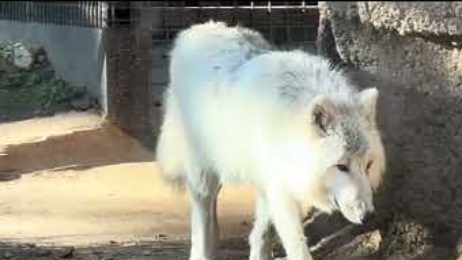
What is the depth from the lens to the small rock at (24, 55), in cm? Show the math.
Edge pixels: (20, 42), (20, 67)
Actual size across the line of sight ≈ 37.0 cm
Size in pixels = 67 - 42 = 25 px
Focal length ≈ 980 px
Depth = focal length · actual size / size in pixels = 980 · 37.0 / 25 = 1450.4 cm
